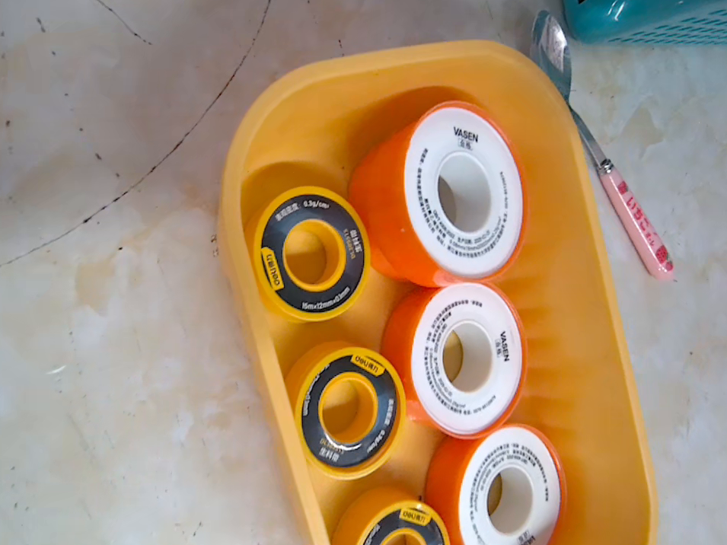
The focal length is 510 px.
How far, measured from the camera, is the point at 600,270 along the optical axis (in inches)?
9.32

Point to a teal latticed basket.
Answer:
(695, 26)

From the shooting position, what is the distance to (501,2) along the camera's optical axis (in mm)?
302

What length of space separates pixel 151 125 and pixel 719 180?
38.6cm

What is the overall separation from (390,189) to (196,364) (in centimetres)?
10.4

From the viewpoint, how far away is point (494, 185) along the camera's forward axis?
226 millimetres

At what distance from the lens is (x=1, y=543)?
0.547ft

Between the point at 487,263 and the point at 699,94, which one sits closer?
the point at 487,263

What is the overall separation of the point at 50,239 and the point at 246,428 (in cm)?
10.4

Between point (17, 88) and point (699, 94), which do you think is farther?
point (699, 94)

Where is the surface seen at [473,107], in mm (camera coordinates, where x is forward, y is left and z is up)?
(224, -45, 63)

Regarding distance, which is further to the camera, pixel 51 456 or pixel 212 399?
pixel 212 399

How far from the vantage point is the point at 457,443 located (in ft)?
0.815

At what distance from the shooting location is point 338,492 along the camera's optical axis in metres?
0.227

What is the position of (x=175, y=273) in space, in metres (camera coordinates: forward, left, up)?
(0.205, 0.078, -0.001)

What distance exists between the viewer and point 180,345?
20.3 centimetres

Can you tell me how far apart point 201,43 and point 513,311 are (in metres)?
0.182

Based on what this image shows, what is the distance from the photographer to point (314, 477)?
8.72 inches
